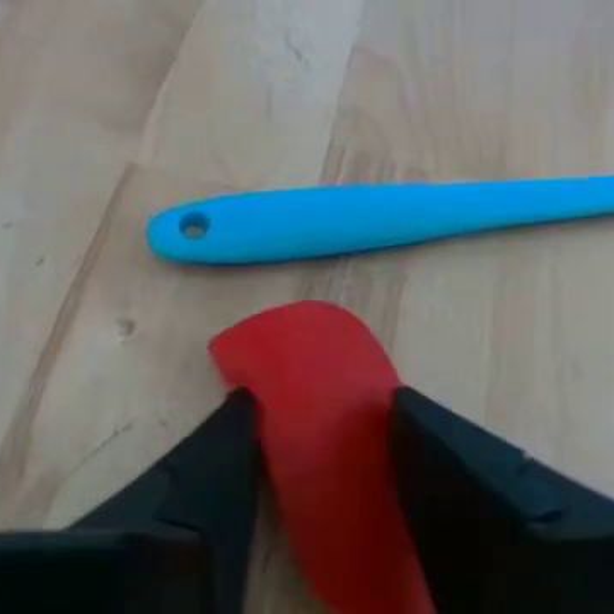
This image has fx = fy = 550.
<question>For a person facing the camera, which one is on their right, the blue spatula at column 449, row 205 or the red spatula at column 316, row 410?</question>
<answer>the red spatula</answer>
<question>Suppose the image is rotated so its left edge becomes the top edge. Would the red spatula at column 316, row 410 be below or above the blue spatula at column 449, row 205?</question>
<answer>above</answer>
